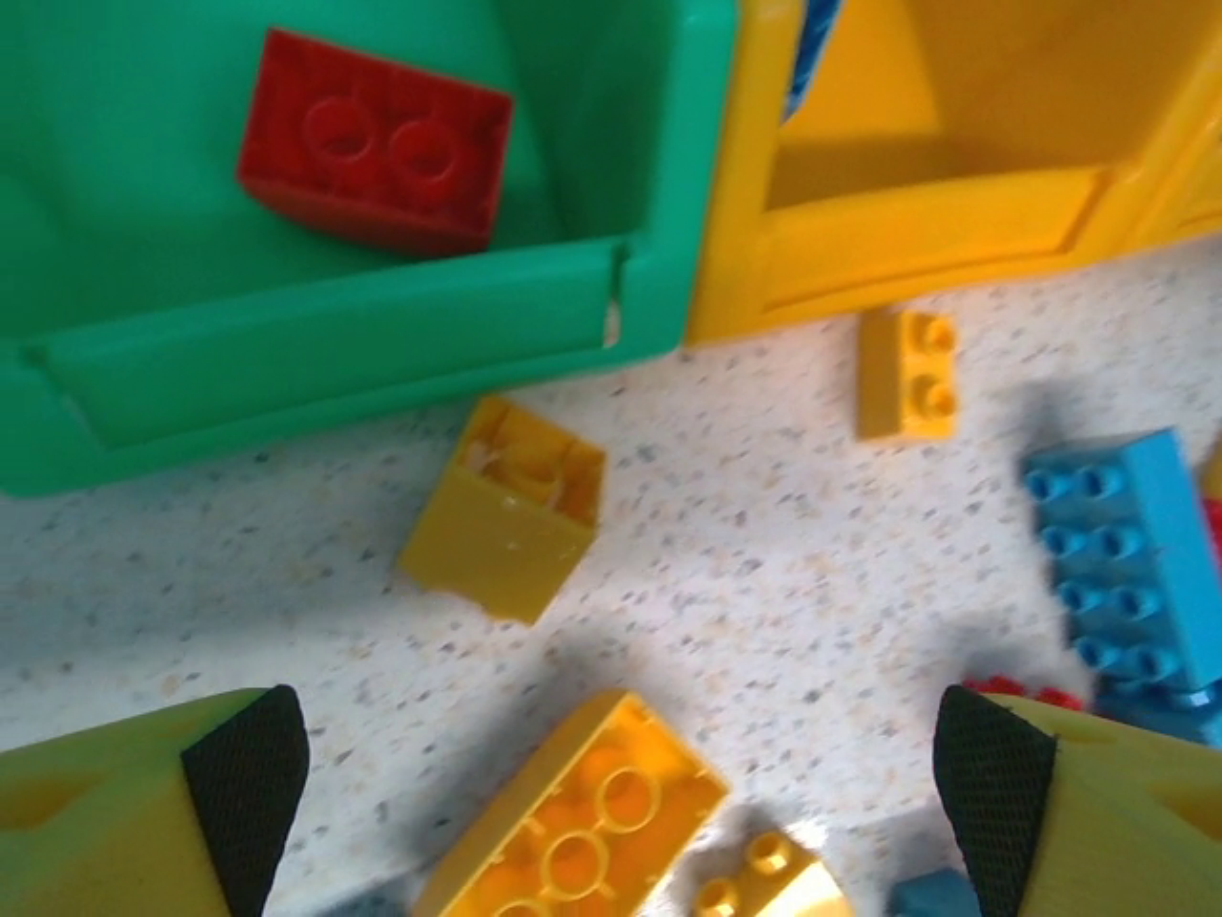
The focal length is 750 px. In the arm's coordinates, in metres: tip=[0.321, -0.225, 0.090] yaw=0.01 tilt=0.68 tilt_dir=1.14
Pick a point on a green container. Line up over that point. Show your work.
Green container: at (342, 325)
Spot straight below the gripper: (510, 654)
Gap right in the picture ~ -0.037 m
Gap up in the picture ~ 0.059 m
Picture right, in the arm's axes = (cos(yaw), sin(yaw)) = (cos(0.01), sin(0.01)) = (1.000, 0.010)
Picture up, in the arm's axes = (-sin(yaw), cos(yaw)) = (-0.010, 1.000)
Move = gap right * picture right + gap up * picture up = -0.037 * (1.000, 0.010) + 0.059 * (-0.010, 1.000) = (-0.038, 0.059) m
New position = tip + move = (0.321, -0.225) + (-0.038, 0.059) = (0.283, -0.166) m
Distance to move = sqrt((-0.038)**2 + 0.059**2) = 0.070 m
Already lined up (within 0.02 m)? 0.070 >= 0.02, so no
